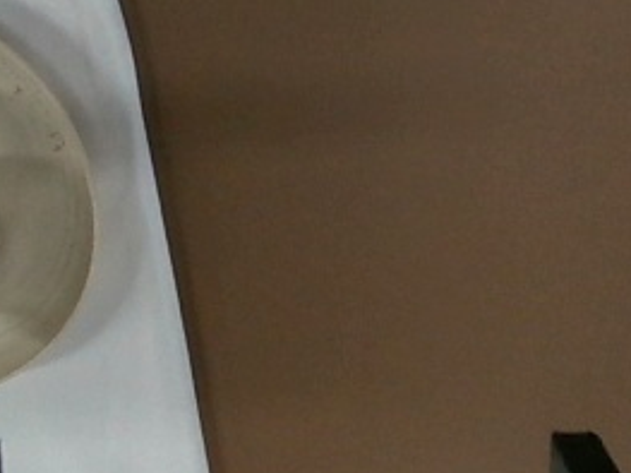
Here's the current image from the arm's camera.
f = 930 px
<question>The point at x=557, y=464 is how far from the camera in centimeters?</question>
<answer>14.7 centimetres</answer>
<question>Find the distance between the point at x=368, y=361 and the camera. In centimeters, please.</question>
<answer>53.2 centimetres</answer>
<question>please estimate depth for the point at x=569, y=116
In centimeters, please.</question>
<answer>46.2 centimetres</answer>
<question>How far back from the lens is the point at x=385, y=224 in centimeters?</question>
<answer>49.4 centimetres</answer>
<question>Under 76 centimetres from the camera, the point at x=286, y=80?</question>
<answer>yes</answer>
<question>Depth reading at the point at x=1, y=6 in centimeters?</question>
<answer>45.0 centimetres</answer>
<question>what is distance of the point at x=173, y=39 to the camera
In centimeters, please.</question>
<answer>45.6 centimetres</answer>
